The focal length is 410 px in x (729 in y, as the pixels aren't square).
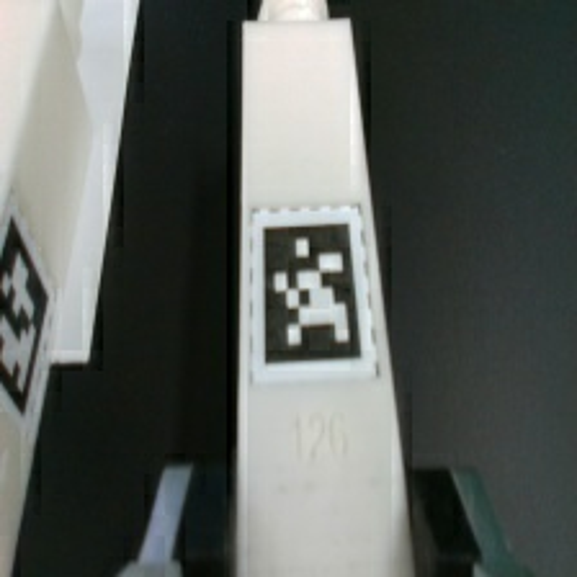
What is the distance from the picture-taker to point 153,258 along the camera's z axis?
123 mm

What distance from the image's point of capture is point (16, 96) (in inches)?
3.92

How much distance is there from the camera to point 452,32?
0.541ft

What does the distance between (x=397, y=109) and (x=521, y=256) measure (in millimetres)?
50

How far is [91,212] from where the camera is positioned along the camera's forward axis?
0.127 meters

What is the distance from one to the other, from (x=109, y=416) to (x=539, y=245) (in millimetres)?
132

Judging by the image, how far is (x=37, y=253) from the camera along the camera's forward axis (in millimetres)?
104

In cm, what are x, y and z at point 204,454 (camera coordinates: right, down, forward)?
(-2.2, 2.4, 10.4)

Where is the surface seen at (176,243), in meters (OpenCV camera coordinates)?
(-0.036, -0.007, 0.125)

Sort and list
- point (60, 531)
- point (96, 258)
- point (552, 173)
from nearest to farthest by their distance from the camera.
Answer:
point (60, 531) → point (96, 258) → point (552, 173)

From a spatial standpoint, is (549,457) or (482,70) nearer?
(549,457)

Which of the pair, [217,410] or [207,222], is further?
[207,222]

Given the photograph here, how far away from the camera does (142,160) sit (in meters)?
0.135

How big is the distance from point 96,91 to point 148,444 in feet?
0.262

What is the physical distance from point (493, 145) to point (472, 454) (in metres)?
0.069

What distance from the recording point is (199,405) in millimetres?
108

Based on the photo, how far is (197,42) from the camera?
0.156m

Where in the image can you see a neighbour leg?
(32,181)
